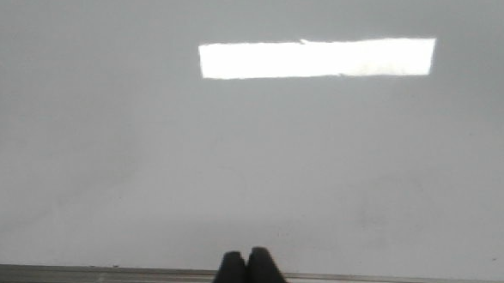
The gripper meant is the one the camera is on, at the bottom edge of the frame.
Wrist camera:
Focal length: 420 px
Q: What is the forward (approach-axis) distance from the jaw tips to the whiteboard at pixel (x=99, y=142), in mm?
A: 152 millimetres
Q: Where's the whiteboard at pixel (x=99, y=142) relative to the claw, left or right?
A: left
